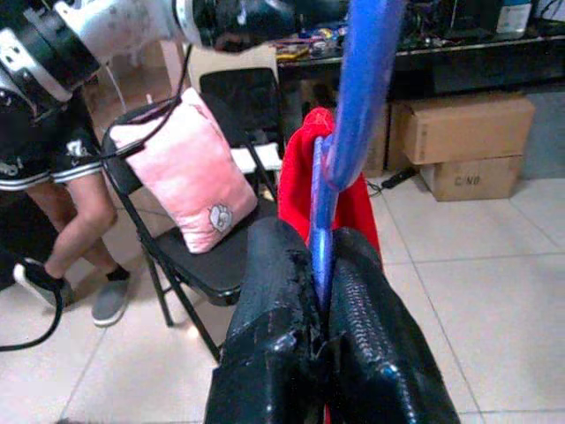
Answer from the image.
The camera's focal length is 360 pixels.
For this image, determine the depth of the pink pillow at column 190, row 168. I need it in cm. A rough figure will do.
88 centimeters
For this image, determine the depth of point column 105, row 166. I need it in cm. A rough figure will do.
90 centimeters
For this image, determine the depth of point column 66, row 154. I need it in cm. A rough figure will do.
103 centimeters
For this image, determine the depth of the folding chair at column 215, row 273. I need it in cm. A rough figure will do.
87 centimeters
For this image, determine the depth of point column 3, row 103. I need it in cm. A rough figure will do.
26 centimeters
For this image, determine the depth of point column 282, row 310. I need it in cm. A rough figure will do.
6 centimeters
